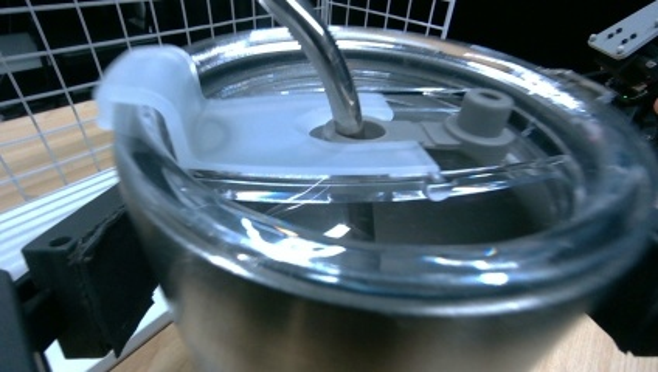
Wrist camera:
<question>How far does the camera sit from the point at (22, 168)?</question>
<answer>29.2 cm</answer>
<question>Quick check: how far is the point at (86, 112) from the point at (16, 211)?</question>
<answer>17.8 cm</answer>
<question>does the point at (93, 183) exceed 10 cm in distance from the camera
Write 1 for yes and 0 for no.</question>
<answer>1</answer>
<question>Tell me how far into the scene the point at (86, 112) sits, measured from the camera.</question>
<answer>37.9 cm</answer>
